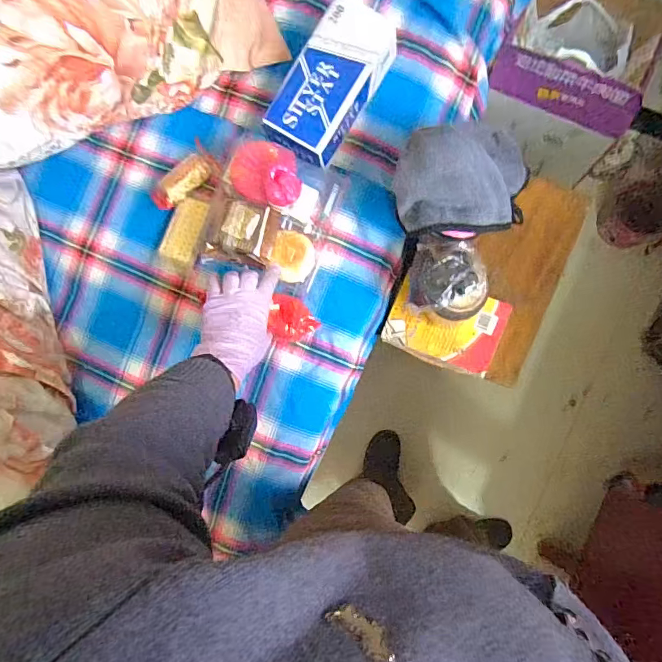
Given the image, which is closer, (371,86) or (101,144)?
(371,86)

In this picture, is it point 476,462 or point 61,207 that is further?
point 476,462

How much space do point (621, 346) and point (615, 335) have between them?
1.18 inches

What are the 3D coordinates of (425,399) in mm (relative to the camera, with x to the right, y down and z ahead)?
(249, 181, 1147)

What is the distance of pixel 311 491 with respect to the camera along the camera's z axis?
3.691 feet

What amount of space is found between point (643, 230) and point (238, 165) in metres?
1.024

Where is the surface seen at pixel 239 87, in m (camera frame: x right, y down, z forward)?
(-0.131, -0.348, 0.681)

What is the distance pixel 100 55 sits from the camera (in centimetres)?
55.7

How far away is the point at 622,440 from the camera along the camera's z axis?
3.480 feet

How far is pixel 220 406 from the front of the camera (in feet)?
1.319

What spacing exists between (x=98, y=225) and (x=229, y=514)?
1.549 ft

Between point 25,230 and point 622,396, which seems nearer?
point 25,230

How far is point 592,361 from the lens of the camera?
110.9cm

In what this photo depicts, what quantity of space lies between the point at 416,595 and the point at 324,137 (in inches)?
22.15

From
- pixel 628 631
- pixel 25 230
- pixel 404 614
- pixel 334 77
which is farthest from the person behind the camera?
pixel 628 631

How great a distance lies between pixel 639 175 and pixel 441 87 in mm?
814

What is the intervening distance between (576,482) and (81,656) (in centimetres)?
122.3

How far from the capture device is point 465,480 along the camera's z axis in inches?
43.70

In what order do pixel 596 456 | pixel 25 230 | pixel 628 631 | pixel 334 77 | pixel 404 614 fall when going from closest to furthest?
pixel 404 614 < pixel 334 77 < pixel 25 230 < pixel 628 631 < pixel 596 456

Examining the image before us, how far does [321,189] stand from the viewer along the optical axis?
2.148ft

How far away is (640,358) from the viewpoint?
3.546ft

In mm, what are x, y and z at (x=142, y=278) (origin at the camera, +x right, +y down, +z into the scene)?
(-278, -76, 686)

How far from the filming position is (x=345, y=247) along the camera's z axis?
25.53 inches
